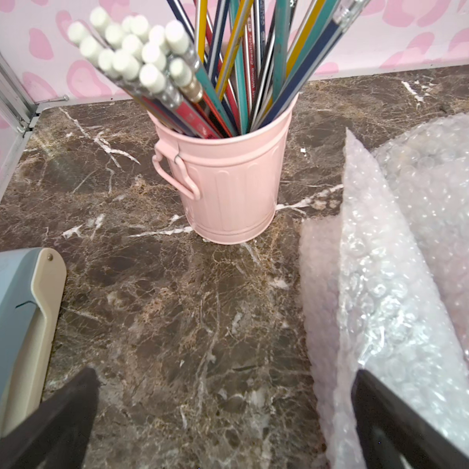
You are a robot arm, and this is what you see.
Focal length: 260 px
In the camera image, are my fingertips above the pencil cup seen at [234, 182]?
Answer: no
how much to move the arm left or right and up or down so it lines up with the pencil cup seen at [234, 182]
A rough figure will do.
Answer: right: 0.01 m and up: 0.04 m
